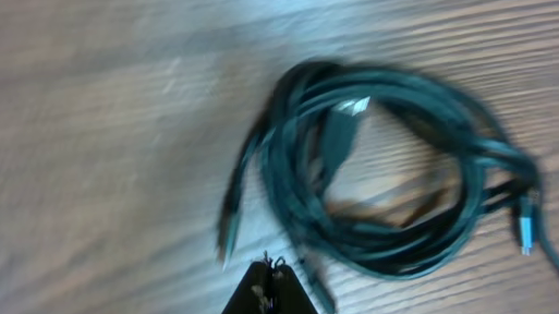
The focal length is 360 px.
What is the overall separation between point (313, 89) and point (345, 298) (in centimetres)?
12.3

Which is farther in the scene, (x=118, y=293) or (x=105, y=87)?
(x=118, y=293)

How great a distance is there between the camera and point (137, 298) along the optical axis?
0.195 metres

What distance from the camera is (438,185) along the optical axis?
0.625ft

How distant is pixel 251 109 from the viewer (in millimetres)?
173

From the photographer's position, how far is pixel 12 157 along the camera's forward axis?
170 millimetres

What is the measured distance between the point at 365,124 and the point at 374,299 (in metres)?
0.104

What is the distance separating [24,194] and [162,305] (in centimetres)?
9.3

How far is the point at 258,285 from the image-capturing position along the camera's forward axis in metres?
0.078

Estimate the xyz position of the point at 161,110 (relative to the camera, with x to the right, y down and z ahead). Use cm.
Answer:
(-5.7, -2.2, 17.0)

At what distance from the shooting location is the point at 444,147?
0.170m

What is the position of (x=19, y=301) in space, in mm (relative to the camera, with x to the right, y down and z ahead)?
(-143, 79, 191)

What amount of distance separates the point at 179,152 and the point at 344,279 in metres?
0.116

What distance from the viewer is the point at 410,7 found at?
166mm

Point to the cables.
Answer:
(383, 167)

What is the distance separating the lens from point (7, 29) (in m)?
0.156

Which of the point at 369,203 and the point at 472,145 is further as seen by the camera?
the point at 369,203

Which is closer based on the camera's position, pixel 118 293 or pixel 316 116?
pixel 316 116
